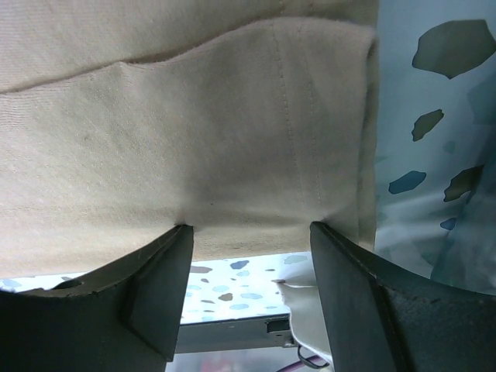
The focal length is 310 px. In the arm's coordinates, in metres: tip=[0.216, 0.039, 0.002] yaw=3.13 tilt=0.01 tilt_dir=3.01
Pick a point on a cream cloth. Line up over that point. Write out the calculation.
Cream cloth: pixel (240, 139)
Where the gripper would land: (251, 227)
Gap right in the image ≈ -0.004 m
Gap up in the image ≈ 0.057 m
Image right, in the arm's axes = (cos(yaw), sin(yaw)) = (cos(3.13), sin(3.13)) = (-1.000, 0.012)
Image up, in the arm's axes = (-sin(yaw), cos(yaw)) = (-0.012, -1.000)
Move = gap right × image right + gap up × image up = -0.004 × (-1.000, 0.012) + 0.057 × (-0.012, -1.000) = (0.003, -0.057) m
Target = tip + move = (0.216, 0.039) + (0.003, -0.057) = (0.219, -0.018) m
Length of the move = √(0.003² + (-0.057)²) = 0.057 m
Already lined up (within 0.02 m)? 0.057 ≥ 0.02, so no
